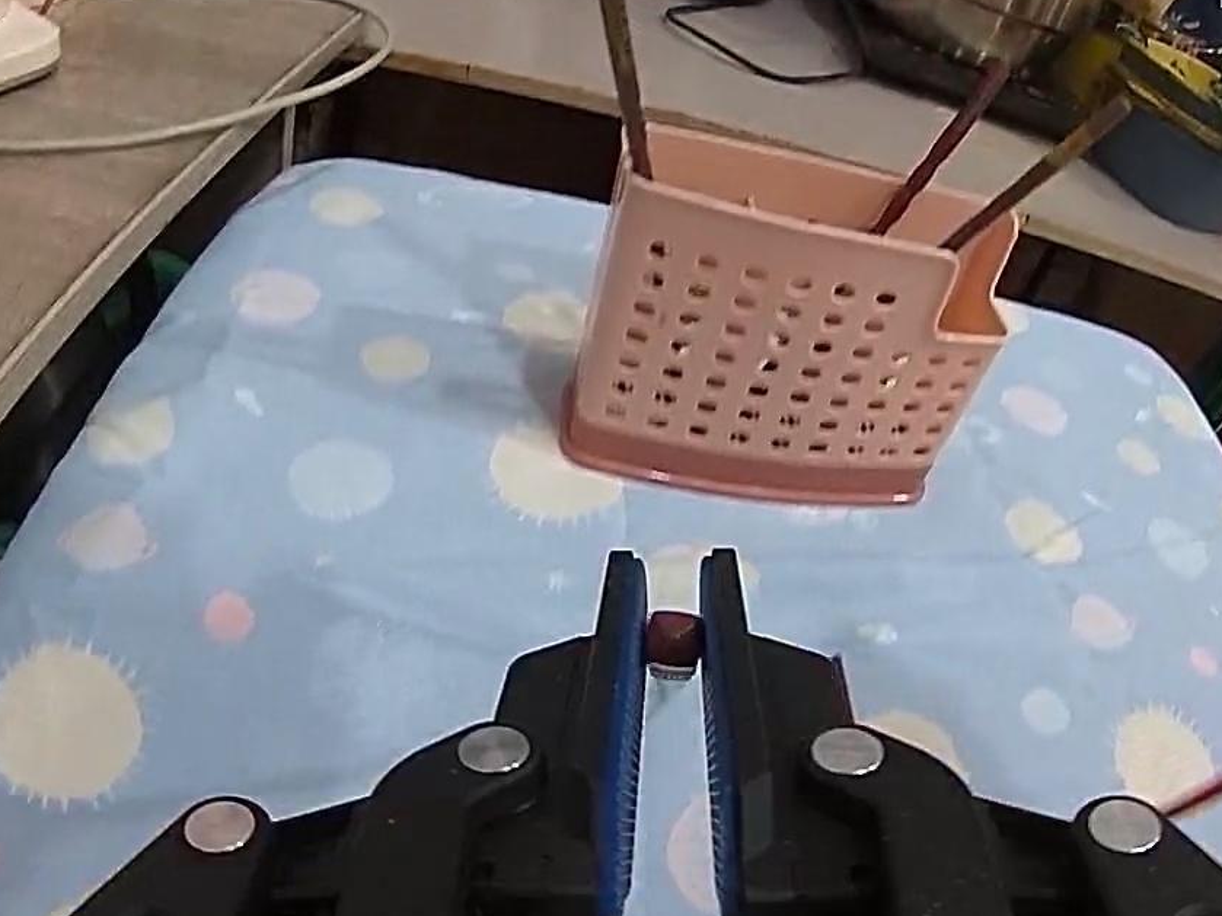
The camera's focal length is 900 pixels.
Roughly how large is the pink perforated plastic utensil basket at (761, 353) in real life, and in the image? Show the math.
True span ~ 16.2 cm
Edges: (755, 498), (834, 162)
Apparent span = sqrt((834 - 755)**2 + (498 - 162)**2) = 345 px
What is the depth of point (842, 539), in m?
0.415
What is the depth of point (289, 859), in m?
0.063
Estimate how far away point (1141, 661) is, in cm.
38.7
